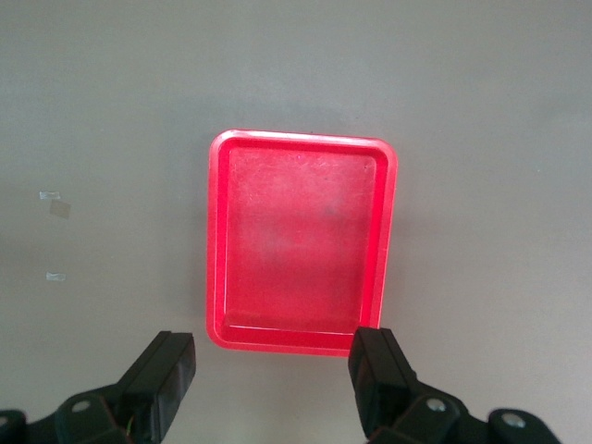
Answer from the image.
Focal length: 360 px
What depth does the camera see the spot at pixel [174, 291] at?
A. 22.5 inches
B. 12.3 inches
A. 22.5 inches
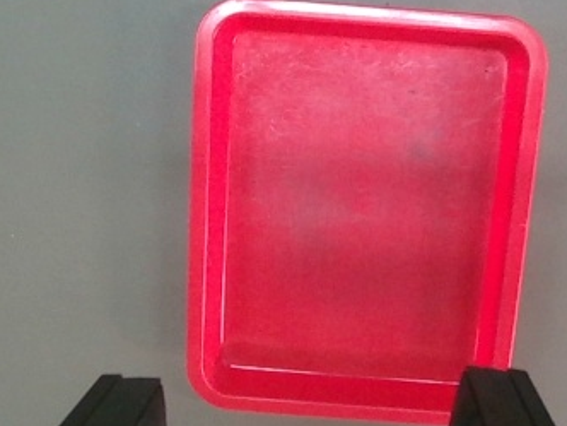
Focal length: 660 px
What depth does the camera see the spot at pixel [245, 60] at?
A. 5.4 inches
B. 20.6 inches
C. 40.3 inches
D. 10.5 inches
B. 20.6 inches
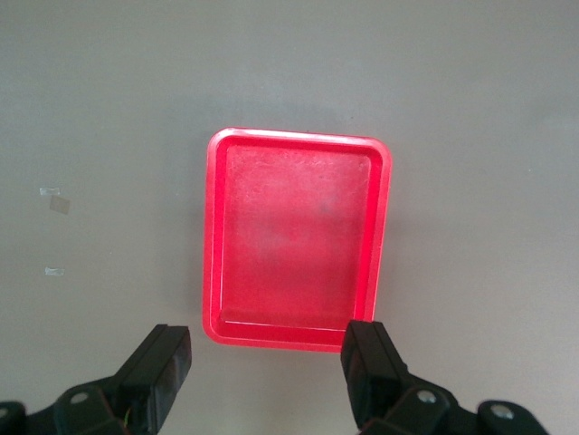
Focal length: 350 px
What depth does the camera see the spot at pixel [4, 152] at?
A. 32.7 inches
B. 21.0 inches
B. 21.0 inches
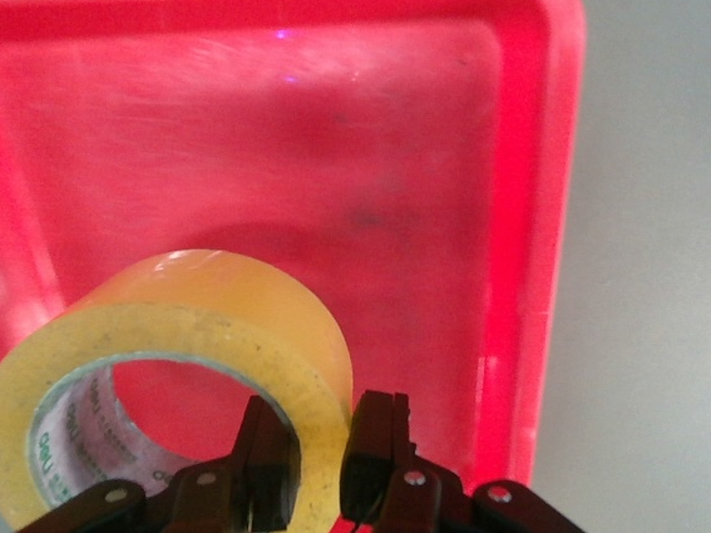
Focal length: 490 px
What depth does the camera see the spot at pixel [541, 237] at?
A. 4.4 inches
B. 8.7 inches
B. 8.7 inches
